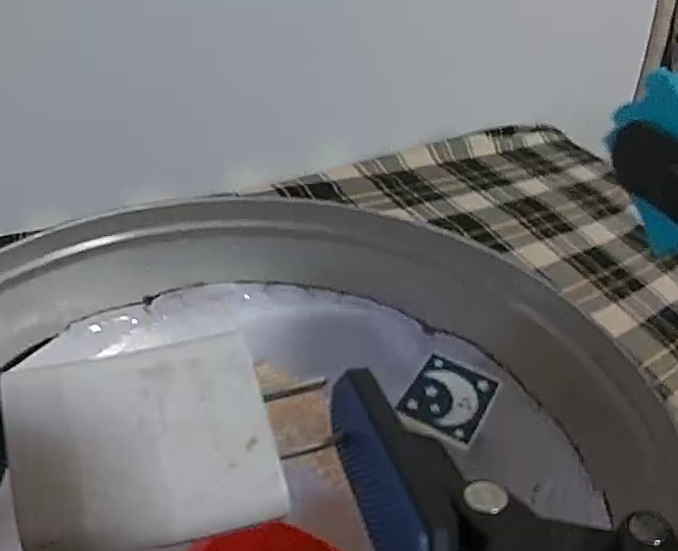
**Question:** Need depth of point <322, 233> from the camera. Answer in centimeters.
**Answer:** 26.4

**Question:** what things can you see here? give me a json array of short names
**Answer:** ["round metal pan", "plaid cloth", "white block", "block with a moon and stars", "blue and black gripper jaw", "red object", "teal and black object", "pale wall"]

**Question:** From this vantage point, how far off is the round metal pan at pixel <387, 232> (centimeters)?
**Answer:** 25.7

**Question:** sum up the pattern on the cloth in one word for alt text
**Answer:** plaid

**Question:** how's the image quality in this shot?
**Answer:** a bit soft and grainy

